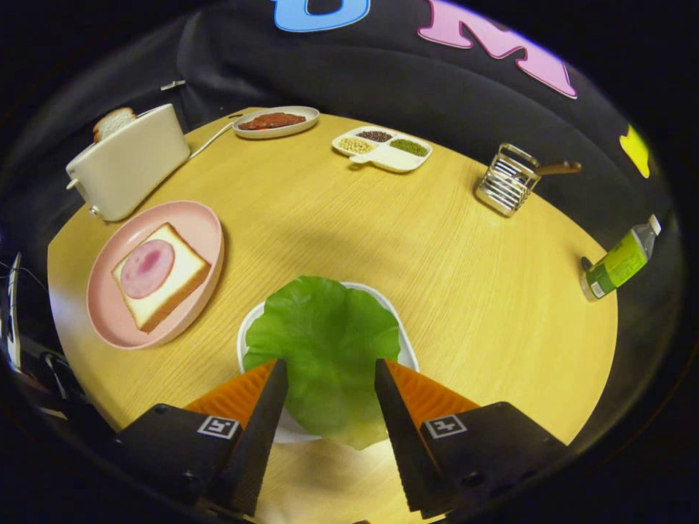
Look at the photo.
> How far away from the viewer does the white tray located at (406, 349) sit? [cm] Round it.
Its depth is about 19 centimeters.
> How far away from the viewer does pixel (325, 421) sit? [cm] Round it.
Its depth is about 13 centimeters.
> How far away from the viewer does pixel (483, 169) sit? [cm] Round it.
Its depth is about 39 centimeters.
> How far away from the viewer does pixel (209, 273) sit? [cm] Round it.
Its depth is about 19 centimeters.
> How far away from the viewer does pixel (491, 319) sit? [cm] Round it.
Its depth is about 21 centimeters.
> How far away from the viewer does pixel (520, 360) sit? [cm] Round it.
Its depth is about 18 centimeters.
